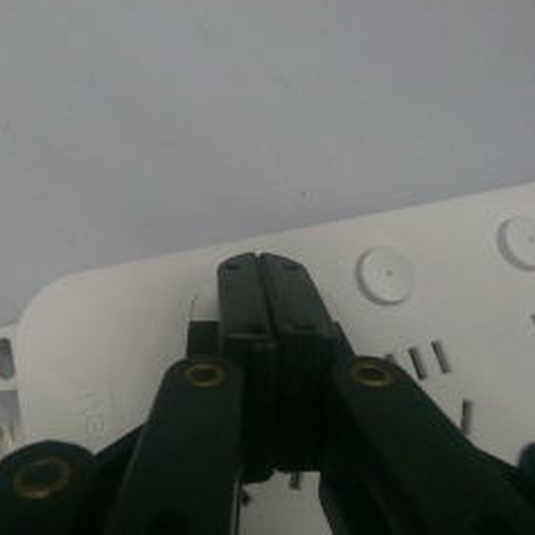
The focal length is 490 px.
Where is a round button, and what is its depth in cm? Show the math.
Location: (384, 269)
Endpoints: (357, 275), (414, 275)
Size in the image = 414 − 357 = 57 px
Real size ≈ 1.5 cm
Distance = focal length × real size ÷ size in the image = 490 × 1.5 ÷ 57 = 12.9 cm
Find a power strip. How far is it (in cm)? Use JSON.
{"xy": [506, 290], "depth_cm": 12.6}
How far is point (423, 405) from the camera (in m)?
0.063
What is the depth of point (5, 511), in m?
0.052
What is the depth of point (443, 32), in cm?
19.9
